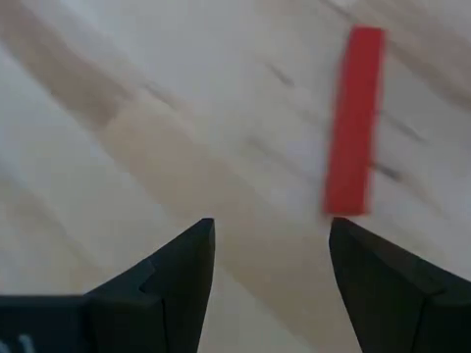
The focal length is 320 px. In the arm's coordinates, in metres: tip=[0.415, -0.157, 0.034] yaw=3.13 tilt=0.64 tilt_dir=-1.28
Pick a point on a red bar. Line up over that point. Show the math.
Red bar: pixel (360, 75)
Where the gripper would land: (282, 239)
Gap right in the picture ~ 0.037 m
Gap up in the picture ~ 0.066 m
Picture right, in the arm's axes = (cos(yaw), sin(yaw)) = (cos(3.13), sin(3.13)) = (-1.000, 0.012)
Picture up, in the arm's axes = (-sin(yaw), cos(yaw)) = (-0.012, -1.000)
Move = gap right * picture right + gap up * picture up = 0.037 * (-1.000, 0.012) + 0.066 * (-0.012, -1.000) = (-0.038, -0.066) m
New position = tip + move = (0.415, -0.157) + (-0.038, -0.066) = (0.377, -0.223) m
Length of the move = sqrt((-0.038)**2 + (-0.066)**2) = 0.076 m
Lined up before the move (within 0.02 m)? 0.076 >= 0.02, so no
